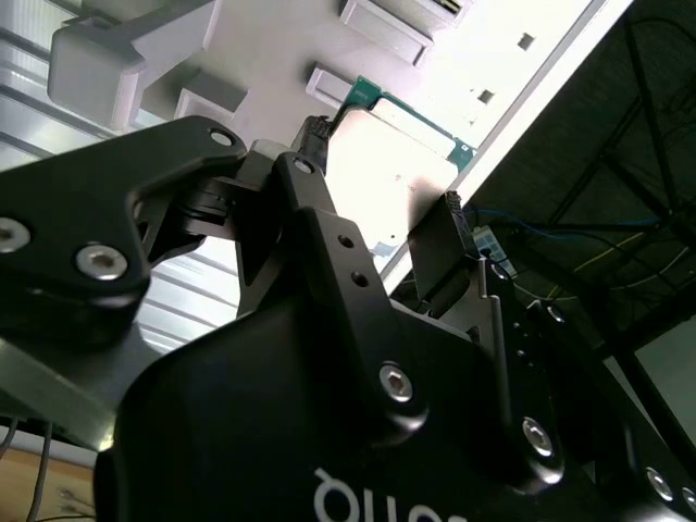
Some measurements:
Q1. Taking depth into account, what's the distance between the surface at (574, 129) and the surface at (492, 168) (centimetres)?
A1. 99.6

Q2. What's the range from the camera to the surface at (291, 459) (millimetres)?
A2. 59

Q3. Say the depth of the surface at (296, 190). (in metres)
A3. 0.100

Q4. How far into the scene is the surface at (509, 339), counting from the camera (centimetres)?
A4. 9.5

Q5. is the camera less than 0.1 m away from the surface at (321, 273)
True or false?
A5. true

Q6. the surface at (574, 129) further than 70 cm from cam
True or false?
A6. true

